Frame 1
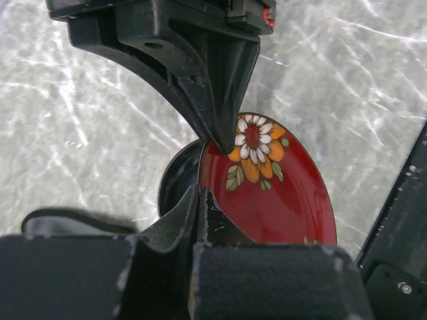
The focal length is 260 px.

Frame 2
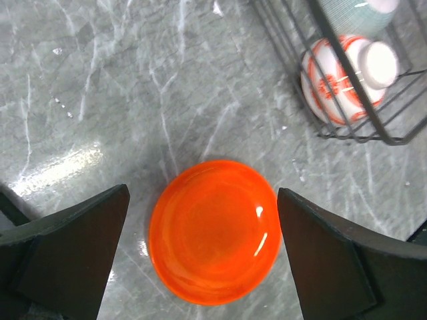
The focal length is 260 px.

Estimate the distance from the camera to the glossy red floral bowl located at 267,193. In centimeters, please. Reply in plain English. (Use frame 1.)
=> Its depth is about 21.4 centimeters.
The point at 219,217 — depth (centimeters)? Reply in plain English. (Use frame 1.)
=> Depth: 9.7 centimeters.
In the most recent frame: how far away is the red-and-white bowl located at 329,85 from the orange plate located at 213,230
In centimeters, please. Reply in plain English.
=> I'd say 19.9 centimeters.
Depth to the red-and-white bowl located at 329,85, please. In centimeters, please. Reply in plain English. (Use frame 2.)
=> Depth: 27.7 centimeters.
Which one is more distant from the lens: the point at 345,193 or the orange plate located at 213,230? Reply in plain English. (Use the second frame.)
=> The farther one is the point at 345,193.
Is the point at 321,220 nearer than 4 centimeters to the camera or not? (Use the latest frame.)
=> No
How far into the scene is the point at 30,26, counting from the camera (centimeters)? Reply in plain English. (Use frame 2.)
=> 23.4 centimeters or so.
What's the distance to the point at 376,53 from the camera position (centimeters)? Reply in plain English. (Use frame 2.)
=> Approximately 27.2 centimeters.
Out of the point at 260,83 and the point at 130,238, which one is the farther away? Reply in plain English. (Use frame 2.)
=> My answer is the point at 260,83.
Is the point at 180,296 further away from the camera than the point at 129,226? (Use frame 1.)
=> No
